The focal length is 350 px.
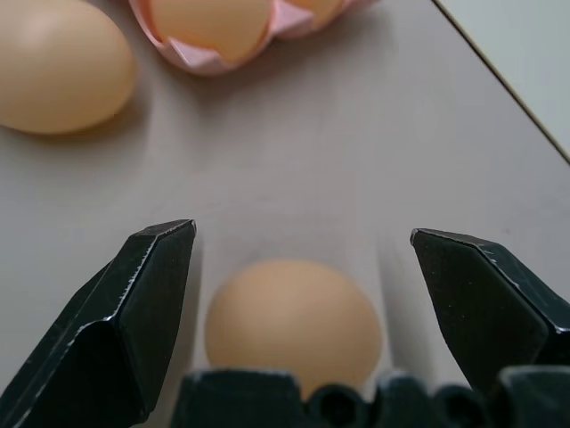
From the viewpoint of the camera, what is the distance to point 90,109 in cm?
10.3

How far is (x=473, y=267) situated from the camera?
7.3 centimetres

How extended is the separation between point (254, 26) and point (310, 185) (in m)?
0.06

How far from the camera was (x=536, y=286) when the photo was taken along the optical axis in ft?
0.21

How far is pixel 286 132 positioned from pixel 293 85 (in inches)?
1.00

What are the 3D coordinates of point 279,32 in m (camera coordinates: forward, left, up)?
(0.131, 0.001, 0.067)

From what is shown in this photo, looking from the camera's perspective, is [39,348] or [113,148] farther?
[113,148]

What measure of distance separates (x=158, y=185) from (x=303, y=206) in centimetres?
5.1

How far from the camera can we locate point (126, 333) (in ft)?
0.19

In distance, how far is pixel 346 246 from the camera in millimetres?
128

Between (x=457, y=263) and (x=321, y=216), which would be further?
(x=321, y=216)

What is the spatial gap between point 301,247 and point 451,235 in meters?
0.05

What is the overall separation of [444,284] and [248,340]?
50 millimetres

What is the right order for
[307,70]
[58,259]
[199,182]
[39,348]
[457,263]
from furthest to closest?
[307,70]
[199,182]
[58,259]
[457,263]
[39,348]

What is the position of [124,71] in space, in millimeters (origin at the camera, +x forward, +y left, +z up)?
(106, 48, 43)

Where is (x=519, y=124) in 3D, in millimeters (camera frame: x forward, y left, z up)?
(190, -130, 49)

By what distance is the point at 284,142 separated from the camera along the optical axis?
0.14 m

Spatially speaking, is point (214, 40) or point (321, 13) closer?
point (214, 40)

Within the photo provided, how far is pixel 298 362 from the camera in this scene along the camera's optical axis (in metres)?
0.08

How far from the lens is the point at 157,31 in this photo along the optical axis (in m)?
0.12

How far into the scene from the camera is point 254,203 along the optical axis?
125mm

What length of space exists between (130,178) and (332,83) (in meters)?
0.10

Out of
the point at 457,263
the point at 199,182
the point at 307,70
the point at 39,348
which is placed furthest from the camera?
the point at 307,70
